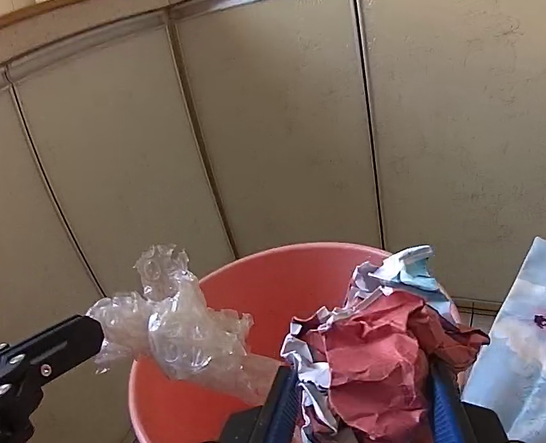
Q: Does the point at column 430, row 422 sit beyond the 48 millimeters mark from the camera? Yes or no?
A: Yes
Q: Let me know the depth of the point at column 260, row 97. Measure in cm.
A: 77.1 centimeters, roughly.
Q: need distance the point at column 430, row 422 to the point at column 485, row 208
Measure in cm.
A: They're about 66.6 centimeters apart.
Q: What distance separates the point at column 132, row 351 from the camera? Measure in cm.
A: 18.9 centimeters.
